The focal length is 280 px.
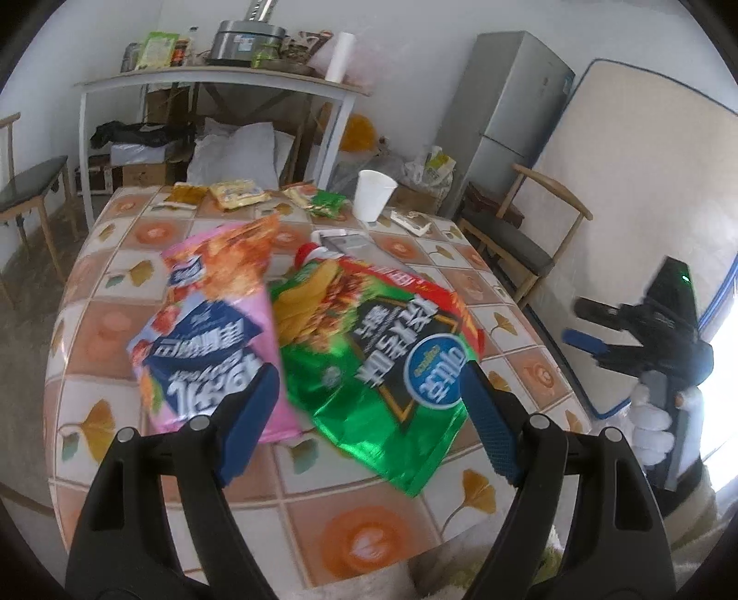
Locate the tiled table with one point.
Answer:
(115,318)

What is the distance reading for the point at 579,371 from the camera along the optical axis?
3.717ft

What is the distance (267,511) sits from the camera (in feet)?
0.446

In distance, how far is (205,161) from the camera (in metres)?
1.030

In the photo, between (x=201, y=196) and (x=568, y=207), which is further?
(x=568, y=207)

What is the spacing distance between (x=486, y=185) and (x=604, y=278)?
1.046 m

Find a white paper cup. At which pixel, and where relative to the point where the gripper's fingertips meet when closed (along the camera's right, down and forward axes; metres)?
(373,196), offset (0.005, -0.209, 0.357)

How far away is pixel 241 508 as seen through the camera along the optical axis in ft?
0.429

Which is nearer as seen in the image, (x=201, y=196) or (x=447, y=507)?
(x=447, y=507)

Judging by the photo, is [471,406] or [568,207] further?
[568,207]

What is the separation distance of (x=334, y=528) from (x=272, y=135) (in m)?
1.540

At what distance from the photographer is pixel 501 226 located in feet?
3.686

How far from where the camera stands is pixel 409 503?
0.169 meters

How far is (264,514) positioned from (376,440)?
100 millimetres

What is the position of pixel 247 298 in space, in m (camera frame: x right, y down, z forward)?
(-0.085, 0.003, 0.181)

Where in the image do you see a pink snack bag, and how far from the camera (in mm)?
[207,332], 176 mm

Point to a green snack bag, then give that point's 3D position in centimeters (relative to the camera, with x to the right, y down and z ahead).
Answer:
[369, 351], at (-0.1, 4.1, 20.3)

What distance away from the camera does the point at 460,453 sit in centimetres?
21.6

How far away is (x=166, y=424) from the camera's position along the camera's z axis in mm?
128

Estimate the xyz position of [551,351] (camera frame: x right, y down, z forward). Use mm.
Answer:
(964, 309, 1265)

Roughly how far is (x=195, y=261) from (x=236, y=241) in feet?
0.172
